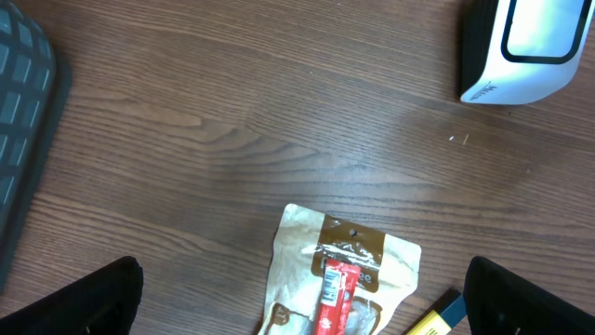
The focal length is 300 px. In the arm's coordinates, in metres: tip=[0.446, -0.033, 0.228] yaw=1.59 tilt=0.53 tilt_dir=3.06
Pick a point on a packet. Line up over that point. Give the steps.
Packet: at (317, 237)
Where the gripper would land: (286, 214)
Offset right in the picture ≈ 0.034 m
Offset up in the picture ≈ -0.023 m
Picture right, in the arm's axes = (cos(yaw), sin(yaw)) = (cos(1.59), sin(1.59)) = (-0.019, 1.000)
Picture up, in the arm's axes = (-sin(yaw), cos(yaw)) = (-1.000, -0.019)
Move = offset right × picture right + offset up × picture up = 0.034 × (-0.019, 1.000) + (-0.023) × (-1.000, -0.019) = (0.022, 0.034) m
New position = tip + move = (0.446, -0.033) + (0.022, 0.034) = (0.468, 0.001) m
Length of the move = √(0.022² + 0.034²) = 0.040 m
Lined up before moving (within 0.02 m)? 0.040 ≥ 0.02, so no
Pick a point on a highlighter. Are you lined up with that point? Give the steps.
Highlighter: at (442, 317)
Where the gripper would land: (286, 214)
Offset right in the picture ≈ 0.165 m
Offset up in the picture ≈ -0.104 m
Picture right, in the arm's axes = (cos(yaw), sin(yaw)) = (cos(1.59), sin(1.59)) = (-0.019, 1.000)
Picture up, in the arm's axes = (-sin(yaw), cos(yaw)) = (-1.000, -0.019)
Move = offset right × picture right + offset up × picture up = 0.165 × (-0.019, 1.000) + (-0.104) × (-1.000, -0.019) = (0.101, 0.167) m
New position = tip + move = (0.446, -0.033) + (0.101, 0.167) = (0.547, 0.134) m
Length of the move = √(0.101² + 0.167²) = 0.195 m
Lined up (within 0.02 m)? 0.195 ≥ 0.02, so no
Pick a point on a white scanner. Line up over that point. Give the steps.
White scanner: at (523, 33)
Where the gripper would land: (286, 214)
Offset right in the picture ≈ 0.211 m
Offset up in the picture ≈ 0.169 m
Picture right, in the arm's axes = (cos(yaw), sin(yaw)) = (cos(1.59), sin(1.59)) = (-0.019, 1.000)
Picture up, in the arm's axes = (-sin(yaw), cos(yaw)) = (-1.000, -0.019)
Move = offset right × picture right + offset up × picture up = 0.211 × (-0.019, 1.000) + 0.169 × (-1.000, -0.019) = (-0.173, 0.208) m
New position = tip + move = (0.446, -0.033) + (-0.173, 0.208) = (0.273, 0.175) m
Length of the move = √((-0.173)² + 0.208²) = 0.271 m
Lined up before moving (within 0.02 m)? 0.271 ≥ 0.02, so no
